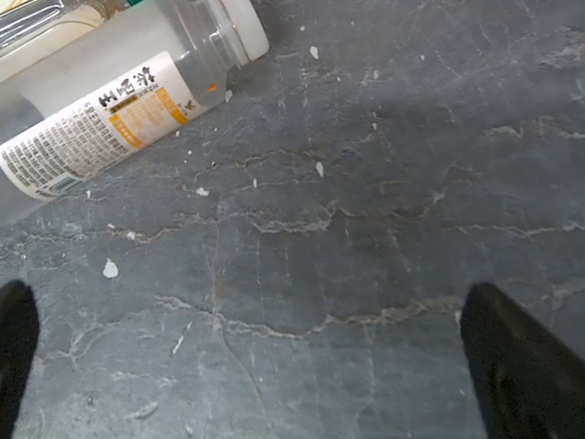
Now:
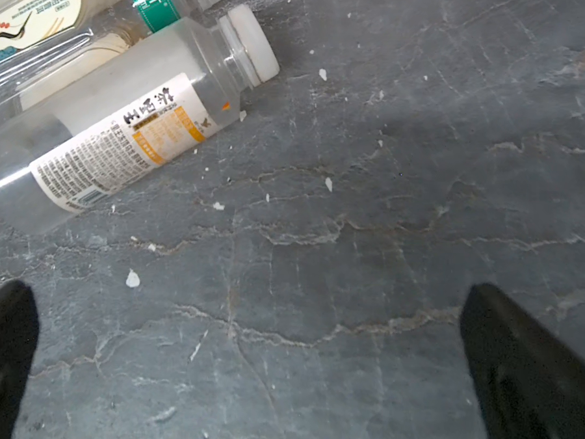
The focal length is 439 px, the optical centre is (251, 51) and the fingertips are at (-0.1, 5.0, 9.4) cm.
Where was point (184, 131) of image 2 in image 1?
[165, 114]
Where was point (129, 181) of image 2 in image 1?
[105, 167]
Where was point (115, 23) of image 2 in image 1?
out of view
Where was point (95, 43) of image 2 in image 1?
[66, 16]
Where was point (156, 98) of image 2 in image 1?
[135, 79]
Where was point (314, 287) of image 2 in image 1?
[304, 277]
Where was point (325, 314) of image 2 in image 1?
[315, 304]
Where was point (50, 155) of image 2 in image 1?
[17, 140]
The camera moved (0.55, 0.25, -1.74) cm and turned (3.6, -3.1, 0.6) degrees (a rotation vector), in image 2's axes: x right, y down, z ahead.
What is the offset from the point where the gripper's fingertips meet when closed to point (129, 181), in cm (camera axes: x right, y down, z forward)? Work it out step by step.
In image 1: (105, 167)
Lens distortion: small, but non-square pixels can throw off triangulation
Depth ≈ 21.9 cm
Right of the camera ≈ -6.1 cm
Down from the camera ≈ 6.1 cm
Offset = (right, down, depth) − fingertips = (-6.1, 6.1, 21.9) − (-0.1, 5.0, 9.4) = (-6.0, 1.1, 12.5) cm
If I closed now, would that point be between the fingertips? no
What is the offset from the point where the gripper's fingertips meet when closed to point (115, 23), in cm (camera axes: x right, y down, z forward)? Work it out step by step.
In image 1: out of view, so can't triangulate
Depth ≈ 23.8 cm
Right of the camera = (x − centre x) × depth ÷ focal length = (115 − 251) × 23.8 ÷ 439 = -7.4 cm
Down from the camera = (y − centre y) × depth ÷ focal length = (23 − 51) × 23.8 ÷ 439 = -1.5 cm
Offset = (right, down, depth) − fingertips = (-7.4, -1.5, 23.8) − (-0.1, 5.0, 9.4) = (-7.3, -6.5, 14.4) cm
If I closed now, would that point be between the fingertips? no
